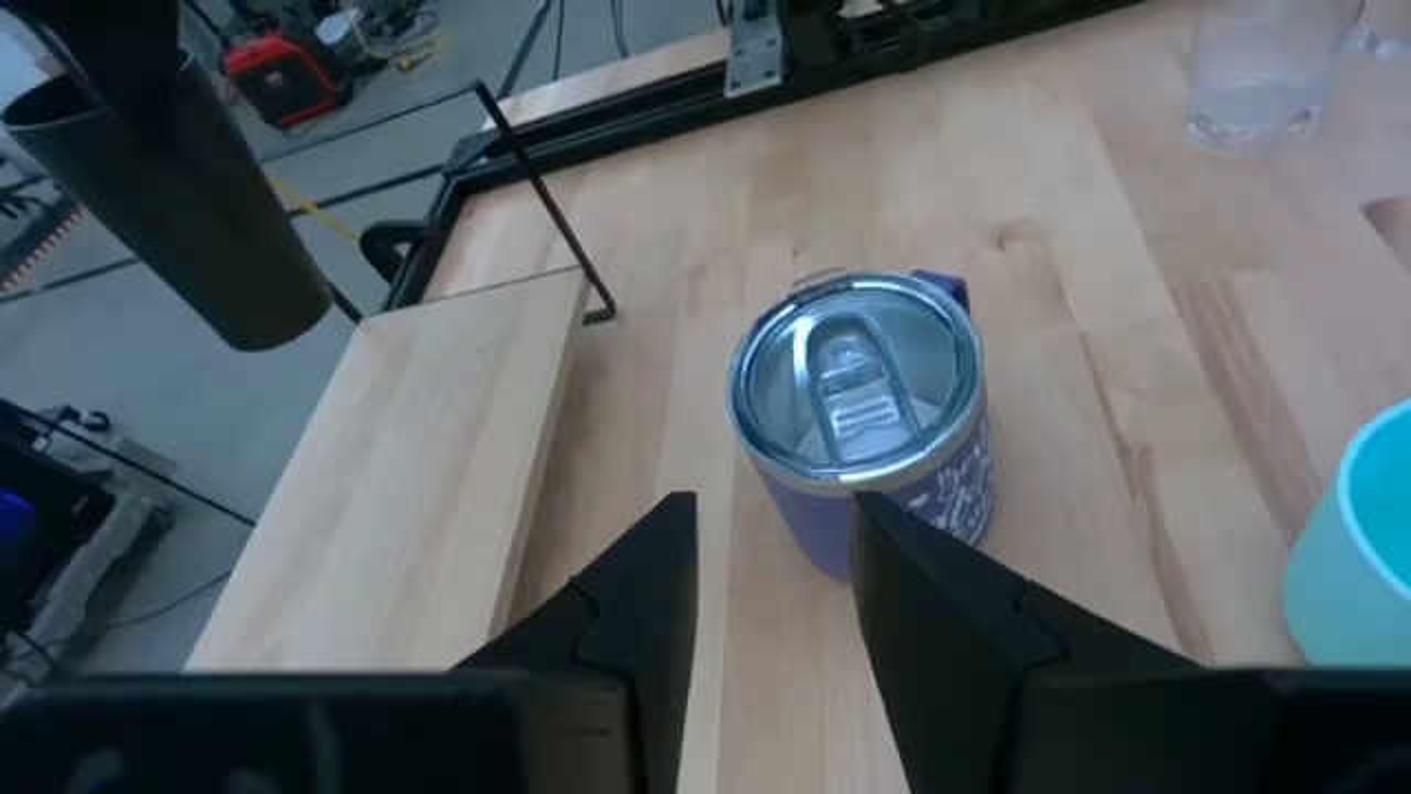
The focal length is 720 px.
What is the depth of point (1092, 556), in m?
0.30
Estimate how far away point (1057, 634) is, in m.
0.06
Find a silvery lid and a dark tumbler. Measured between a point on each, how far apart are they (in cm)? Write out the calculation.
Silvery lid: pixel (854, 367), depth ≈ 27.9 cm
Dark tumbler: pixel (173, 188), depth ≈ 30.2 cm
Offset in the image plane ≈ 29.7 cm
Depth offset = 30.2 - 27.9 = 2.3 cm
Distance = sqrt(offset in the image plane^2 + depth offset^2) = sqrt(29.7^2 + 2.3^2) = 29.8 cm
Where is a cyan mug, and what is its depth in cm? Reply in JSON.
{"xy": [1350, 561], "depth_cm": 20.1}
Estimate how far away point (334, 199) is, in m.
2.83
